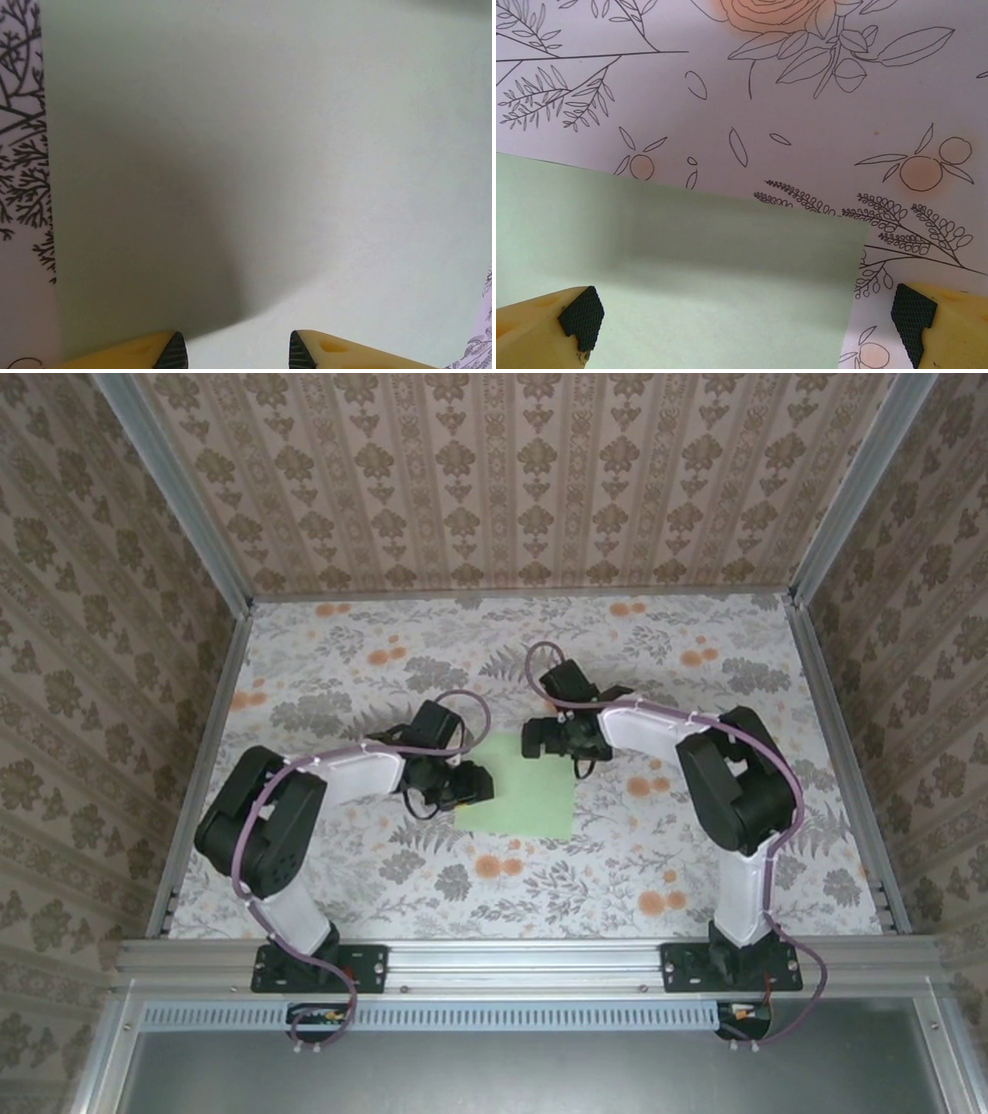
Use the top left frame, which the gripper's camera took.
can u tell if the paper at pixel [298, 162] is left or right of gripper Right
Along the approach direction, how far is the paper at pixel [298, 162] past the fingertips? 25 mm
